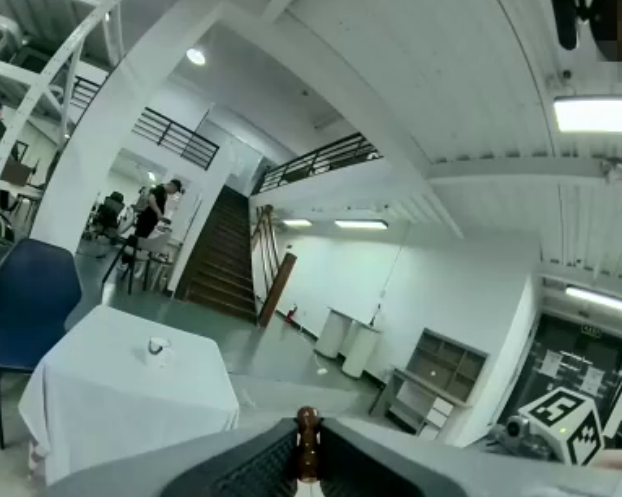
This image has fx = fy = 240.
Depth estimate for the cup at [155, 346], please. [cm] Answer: Approx. 71.7 cm
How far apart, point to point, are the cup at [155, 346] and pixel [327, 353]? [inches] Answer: Approx. 127.9 in
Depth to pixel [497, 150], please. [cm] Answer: Approx. 190.8 cm
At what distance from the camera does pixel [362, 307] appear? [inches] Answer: Approx. 154.2 in
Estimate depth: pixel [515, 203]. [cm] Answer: Approx. 229.0 cm
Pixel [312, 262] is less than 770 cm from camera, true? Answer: Yes
